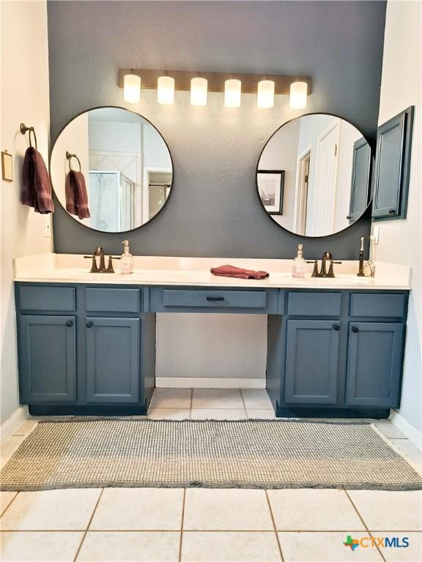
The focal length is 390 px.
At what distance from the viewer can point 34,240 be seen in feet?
7.91

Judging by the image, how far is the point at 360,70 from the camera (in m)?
2.66

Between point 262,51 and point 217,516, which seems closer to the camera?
point 217,516

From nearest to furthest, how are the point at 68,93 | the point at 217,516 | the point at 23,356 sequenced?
1. the point at 217,516
2. the point at 23,356
3. the point at 68,93

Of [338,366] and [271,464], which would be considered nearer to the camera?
[271,464]

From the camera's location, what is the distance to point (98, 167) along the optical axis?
2617 millimetres

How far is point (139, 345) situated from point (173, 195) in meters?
1.07

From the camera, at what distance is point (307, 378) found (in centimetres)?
231

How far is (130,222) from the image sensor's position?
268 centimetres

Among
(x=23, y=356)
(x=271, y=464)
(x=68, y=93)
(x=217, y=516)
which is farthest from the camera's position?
(x=68, y=93)

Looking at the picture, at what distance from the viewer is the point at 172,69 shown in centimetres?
262

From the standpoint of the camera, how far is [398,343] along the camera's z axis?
228 cm

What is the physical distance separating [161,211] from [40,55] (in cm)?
123

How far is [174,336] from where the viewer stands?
2773 mm

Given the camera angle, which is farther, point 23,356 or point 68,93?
point 68,93

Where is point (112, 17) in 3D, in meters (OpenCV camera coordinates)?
(-0.65, -1.74, 2.57)

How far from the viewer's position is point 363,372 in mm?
2307

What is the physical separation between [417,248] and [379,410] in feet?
3.29

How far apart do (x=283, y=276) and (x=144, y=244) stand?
987 mm

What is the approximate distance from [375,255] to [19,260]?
7.42ft

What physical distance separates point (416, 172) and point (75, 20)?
7.74 ft

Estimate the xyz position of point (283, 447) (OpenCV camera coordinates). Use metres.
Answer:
(0.37, 0.87, 2.02)

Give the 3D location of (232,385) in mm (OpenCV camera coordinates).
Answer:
(155, 750, 2791)
